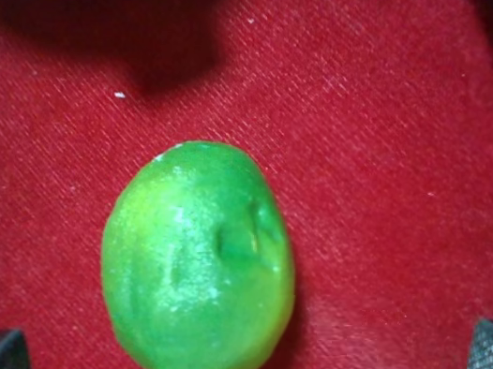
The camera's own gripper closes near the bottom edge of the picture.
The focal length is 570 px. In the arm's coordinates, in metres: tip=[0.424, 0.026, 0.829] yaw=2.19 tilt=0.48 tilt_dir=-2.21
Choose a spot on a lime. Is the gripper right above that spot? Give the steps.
Lime: pixel (199, 262)
Spot straight below the gripper: (257, 332)
Error right in the image ≈ -0.016 m
Error up in the image ≈ 0.021 m
Image right, in the arm's axes = (cos(yaw), sin(yaw)) = (cos(2.19), sin(2.19)) = (-0.580, 0.814)
Image up, in the arm's axes = (-sin(yaw), cos(yaw)) = (-0.814, -0.580)
Move = error right × image right + error up × image up = -0.016 × (-0.580, 0.814) + 0.021 × (-0.814, -0.580) = (-0.008, -0.025) m
Goal = tip + move = (0.424, 0.026) + (-0.008, -0.025) = (0.416, 0.001) m
Length of the move = √((-0.008)² + (-0.025)²) = 0.026 m
Lined up (within 0.02 m)? 0.026 ≥ 0.02, so no
